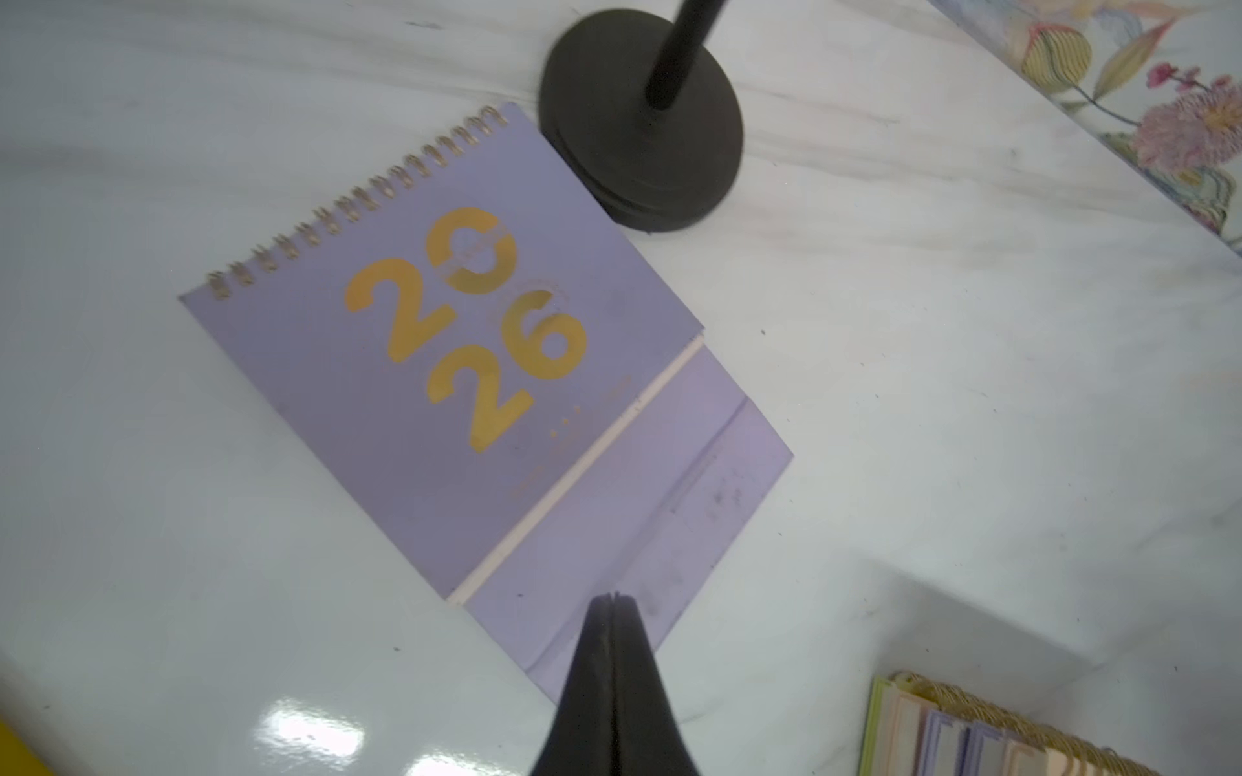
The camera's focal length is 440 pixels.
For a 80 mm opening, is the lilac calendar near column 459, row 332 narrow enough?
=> No
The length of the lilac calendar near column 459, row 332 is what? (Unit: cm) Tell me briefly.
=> Judging from the image, the lilac calendar near column 459, row 332 is about 21.4 cm long.
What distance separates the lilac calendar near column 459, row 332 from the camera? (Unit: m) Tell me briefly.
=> Measured from the camera, the lilac calendar near column 459, row 332 is 0.173 m away.
